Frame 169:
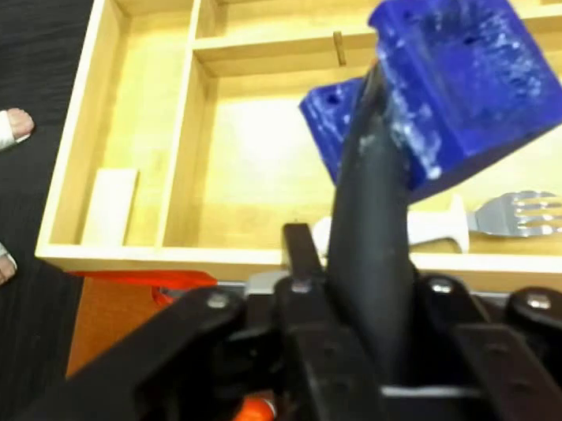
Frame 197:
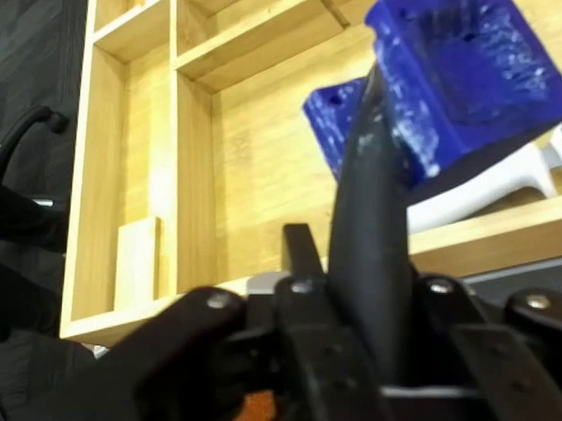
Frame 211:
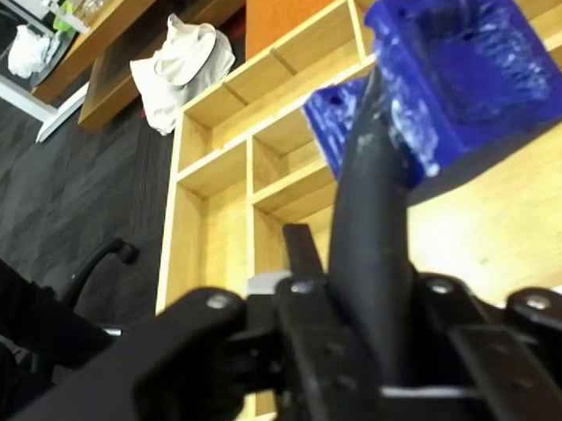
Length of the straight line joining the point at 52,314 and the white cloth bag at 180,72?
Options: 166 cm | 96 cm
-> 96 cm
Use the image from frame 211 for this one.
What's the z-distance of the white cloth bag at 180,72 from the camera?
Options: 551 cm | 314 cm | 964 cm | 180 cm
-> 180 cm
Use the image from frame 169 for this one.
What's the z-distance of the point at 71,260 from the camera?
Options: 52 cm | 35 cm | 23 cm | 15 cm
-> 35 cm
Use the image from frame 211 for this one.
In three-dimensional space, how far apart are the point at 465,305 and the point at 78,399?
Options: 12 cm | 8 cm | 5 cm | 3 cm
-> 8 cm
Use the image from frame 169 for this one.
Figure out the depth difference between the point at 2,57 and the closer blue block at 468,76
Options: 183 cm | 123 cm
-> 123 cm
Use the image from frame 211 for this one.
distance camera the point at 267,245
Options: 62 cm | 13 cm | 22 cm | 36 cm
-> 36 cm
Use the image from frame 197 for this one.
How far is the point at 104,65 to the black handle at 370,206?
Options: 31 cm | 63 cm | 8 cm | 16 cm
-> 31 cm
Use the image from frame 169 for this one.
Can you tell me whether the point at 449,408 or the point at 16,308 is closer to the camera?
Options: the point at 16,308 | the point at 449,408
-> the point at 449,408
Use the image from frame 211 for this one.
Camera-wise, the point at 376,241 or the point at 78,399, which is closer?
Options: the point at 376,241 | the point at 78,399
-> the point at 78,399
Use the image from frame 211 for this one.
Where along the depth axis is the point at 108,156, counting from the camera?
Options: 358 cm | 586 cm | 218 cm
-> 218 cm
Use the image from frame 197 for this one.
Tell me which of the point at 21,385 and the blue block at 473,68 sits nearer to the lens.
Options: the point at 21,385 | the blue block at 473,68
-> the blue block at 473,68
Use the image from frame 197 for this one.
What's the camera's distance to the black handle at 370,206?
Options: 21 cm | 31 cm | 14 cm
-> 14 cm
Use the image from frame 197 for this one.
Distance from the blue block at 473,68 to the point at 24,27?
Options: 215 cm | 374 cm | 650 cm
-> 215 cm
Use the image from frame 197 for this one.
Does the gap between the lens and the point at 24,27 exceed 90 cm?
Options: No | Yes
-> Yes
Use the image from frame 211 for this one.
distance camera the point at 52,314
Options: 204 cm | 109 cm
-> 109 cm
